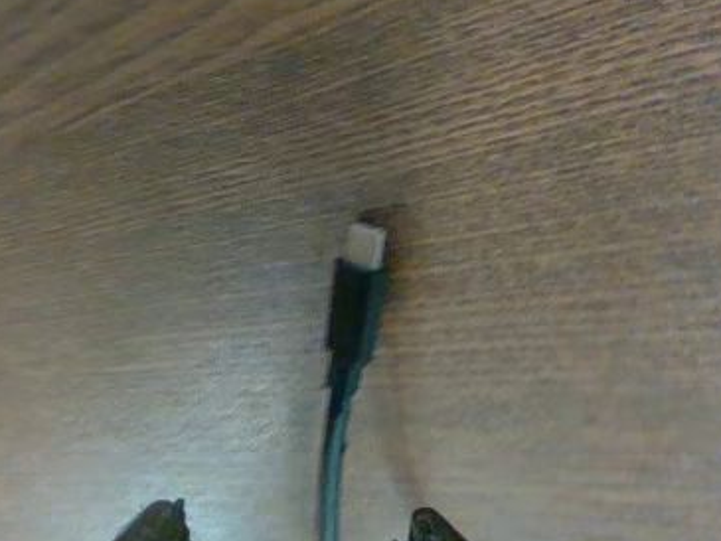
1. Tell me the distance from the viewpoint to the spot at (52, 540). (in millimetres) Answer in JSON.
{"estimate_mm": 225}
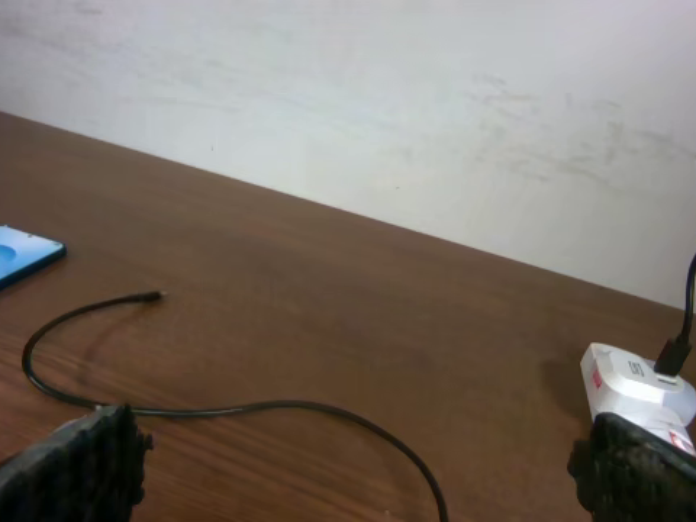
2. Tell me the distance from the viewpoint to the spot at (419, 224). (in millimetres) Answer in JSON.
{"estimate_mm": 626}
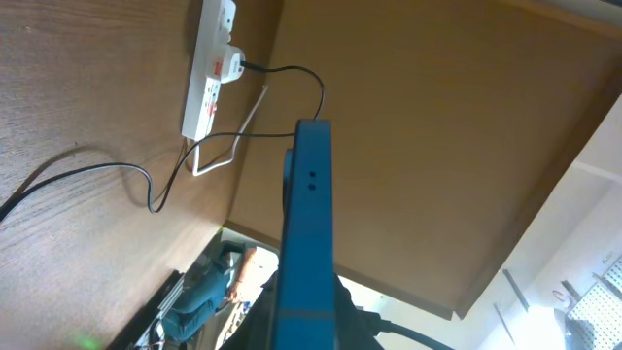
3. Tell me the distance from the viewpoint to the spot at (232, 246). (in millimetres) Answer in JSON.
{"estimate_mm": 2876}
